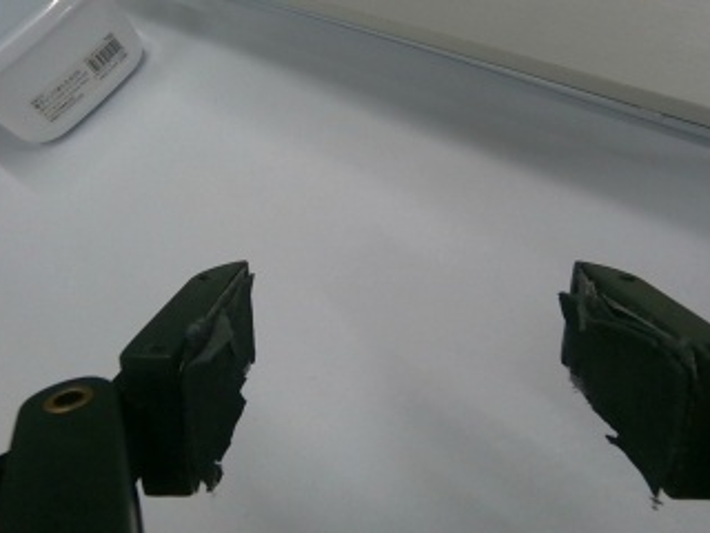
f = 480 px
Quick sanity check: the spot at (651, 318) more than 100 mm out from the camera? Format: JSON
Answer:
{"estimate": false}
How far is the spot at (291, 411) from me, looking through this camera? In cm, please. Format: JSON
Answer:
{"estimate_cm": 19.3}
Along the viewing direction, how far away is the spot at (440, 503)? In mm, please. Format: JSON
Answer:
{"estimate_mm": 163}
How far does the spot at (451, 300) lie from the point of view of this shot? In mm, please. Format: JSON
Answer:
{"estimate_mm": 196}
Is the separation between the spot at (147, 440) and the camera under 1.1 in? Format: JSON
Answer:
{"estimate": false}
